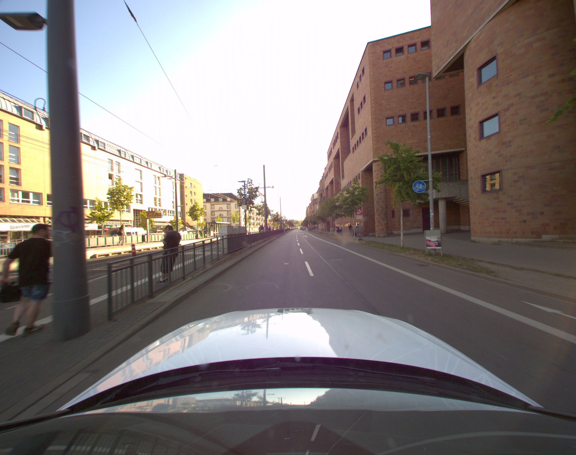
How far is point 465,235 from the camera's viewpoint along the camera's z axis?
17.5 metres

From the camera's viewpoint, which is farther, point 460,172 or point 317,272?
point 460,172

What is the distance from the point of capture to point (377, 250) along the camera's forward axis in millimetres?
13885

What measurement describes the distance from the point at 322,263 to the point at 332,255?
8.47ft

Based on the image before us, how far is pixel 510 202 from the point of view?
12.1 metres

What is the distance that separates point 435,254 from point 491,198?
21.1 feet

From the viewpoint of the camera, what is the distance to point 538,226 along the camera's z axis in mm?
11256

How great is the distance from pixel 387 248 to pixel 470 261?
5826 mm

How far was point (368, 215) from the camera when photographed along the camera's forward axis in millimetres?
28024

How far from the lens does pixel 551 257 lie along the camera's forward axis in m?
8.19

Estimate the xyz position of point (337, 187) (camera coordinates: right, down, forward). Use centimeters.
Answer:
(1030, -865, 4884)

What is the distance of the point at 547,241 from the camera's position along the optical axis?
36.3 feet

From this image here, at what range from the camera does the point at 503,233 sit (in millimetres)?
12451

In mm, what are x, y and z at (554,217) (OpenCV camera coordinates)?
(13261, -445, 10906)

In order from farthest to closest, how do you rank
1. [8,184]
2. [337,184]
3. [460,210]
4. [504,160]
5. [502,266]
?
[337,184] > [8,184] > [460,210] > [504,160] > [502,266]

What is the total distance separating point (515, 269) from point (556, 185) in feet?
25.6

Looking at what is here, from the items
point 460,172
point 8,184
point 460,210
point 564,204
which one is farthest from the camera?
point 8,184

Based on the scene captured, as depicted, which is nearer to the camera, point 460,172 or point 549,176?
point 549,176

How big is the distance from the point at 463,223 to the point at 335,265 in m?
21.1

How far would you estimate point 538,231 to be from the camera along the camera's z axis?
1125 centimetres

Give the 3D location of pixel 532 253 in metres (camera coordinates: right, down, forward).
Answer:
(10.16, 1.14, 9.12)

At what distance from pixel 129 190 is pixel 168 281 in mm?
17939

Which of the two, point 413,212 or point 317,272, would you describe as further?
point 413,212
